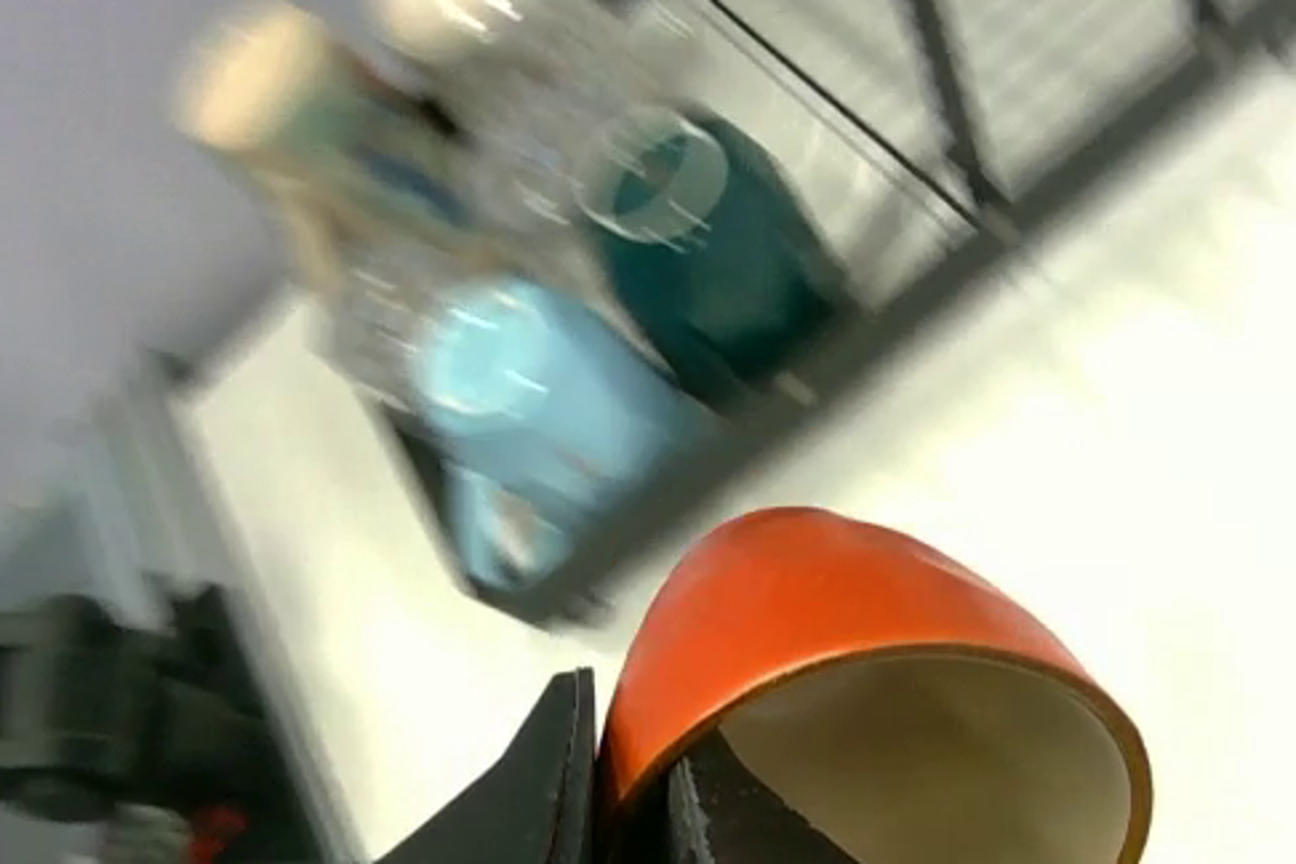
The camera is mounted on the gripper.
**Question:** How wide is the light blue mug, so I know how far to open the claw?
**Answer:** In reality, the light blue mug is 9 cm wide.

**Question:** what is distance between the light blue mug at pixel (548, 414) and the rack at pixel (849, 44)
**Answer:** Measured point to point, the light blue mug at pixel (548, 414) and the rack at pixel (849, 44) are 26 cm apart.

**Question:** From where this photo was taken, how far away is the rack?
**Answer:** The range from the camera to the rack is 49 cm.

